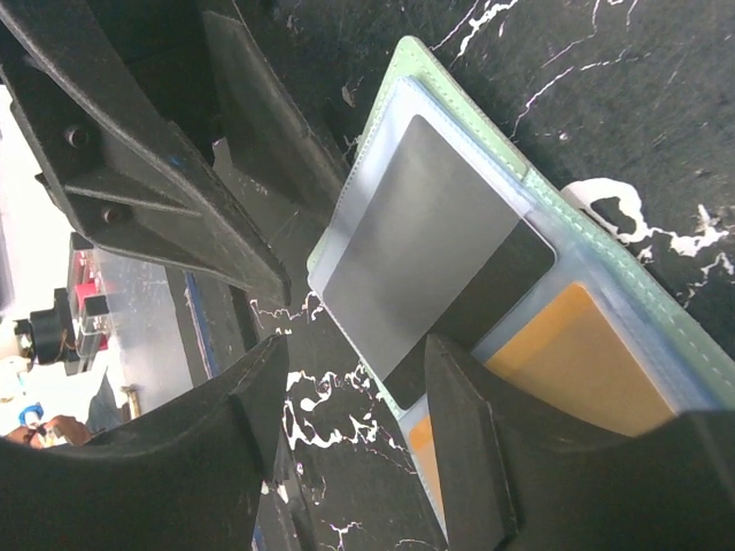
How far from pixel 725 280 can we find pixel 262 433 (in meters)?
0.097

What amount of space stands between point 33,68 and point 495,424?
0.148m

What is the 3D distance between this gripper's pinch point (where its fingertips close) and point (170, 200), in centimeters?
7.2

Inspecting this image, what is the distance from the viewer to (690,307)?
99 millimetres

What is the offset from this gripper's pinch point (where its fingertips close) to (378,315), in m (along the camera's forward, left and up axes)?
(0.022, -0.007, 0.007)

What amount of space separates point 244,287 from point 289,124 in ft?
0.179

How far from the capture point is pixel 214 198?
14.0 cm

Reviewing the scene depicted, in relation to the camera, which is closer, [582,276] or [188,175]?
[582,276]

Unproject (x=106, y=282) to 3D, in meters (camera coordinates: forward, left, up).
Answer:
(0.718, 0.381, -0.011)

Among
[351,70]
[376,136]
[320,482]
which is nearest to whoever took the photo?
[376,136]

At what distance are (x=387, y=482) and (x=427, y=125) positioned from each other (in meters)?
0.136

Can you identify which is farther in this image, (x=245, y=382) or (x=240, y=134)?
(x=240, y=134)

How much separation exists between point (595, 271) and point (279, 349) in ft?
0.256

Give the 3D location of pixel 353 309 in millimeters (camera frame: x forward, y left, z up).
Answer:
(182, 5, -12)

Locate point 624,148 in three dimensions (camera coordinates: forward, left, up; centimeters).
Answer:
(10.5, -5.4, 2.7)

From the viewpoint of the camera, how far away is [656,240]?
102mm

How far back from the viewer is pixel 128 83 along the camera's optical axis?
0.434 feet

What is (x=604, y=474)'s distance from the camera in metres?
0.045

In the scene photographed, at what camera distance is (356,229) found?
169 mm

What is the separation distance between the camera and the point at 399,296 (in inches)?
6.30

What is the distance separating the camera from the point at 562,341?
0.115 metres

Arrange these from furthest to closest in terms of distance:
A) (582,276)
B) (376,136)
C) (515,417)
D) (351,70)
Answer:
(351,70) > (376,136) > (582,276) > (515,417)

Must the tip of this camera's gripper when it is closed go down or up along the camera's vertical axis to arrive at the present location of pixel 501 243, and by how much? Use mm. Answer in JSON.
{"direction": "up", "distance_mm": 28}

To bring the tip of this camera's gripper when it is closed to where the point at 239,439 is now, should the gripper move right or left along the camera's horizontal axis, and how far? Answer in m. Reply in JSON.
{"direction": "left", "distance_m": 0.020}

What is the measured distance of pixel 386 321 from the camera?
0.551 feet

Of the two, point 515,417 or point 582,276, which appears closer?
point 515,417

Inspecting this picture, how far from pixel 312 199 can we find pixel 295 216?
49 millimetres
